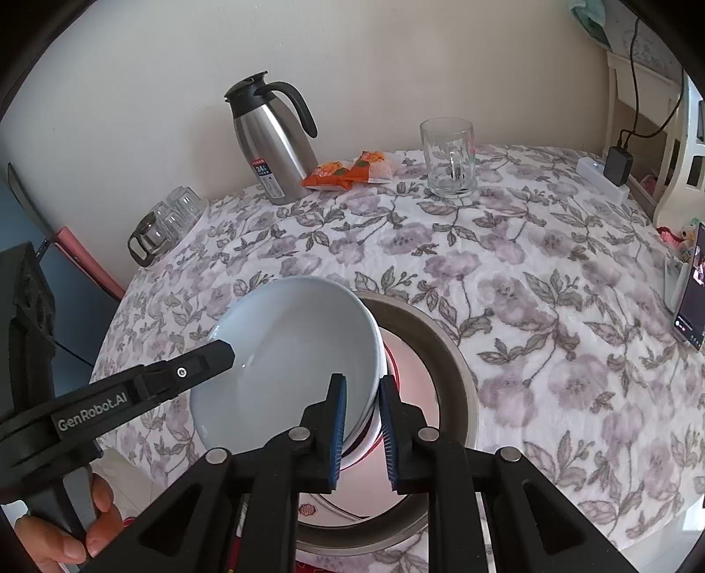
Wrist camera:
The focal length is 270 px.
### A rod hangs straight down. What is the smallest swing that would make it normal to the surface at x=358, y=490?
29°.

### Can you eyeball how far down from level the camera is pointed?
49°.

